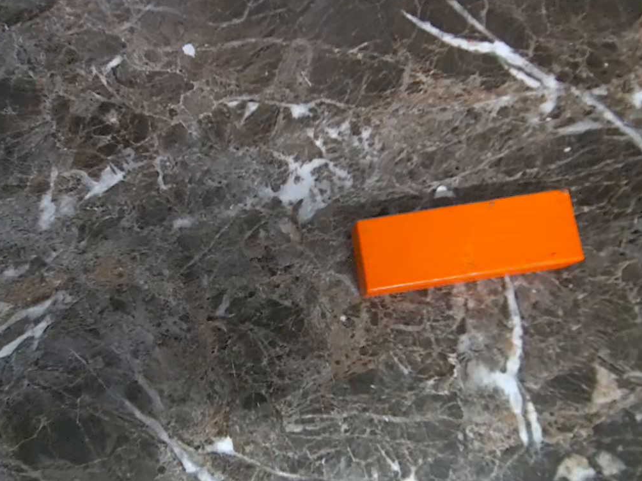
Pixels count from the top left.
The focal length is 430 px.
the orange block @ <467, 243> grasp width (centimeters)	3.0
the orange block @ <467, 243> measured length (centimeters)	9.0
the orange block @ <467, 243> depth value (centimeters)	17.6
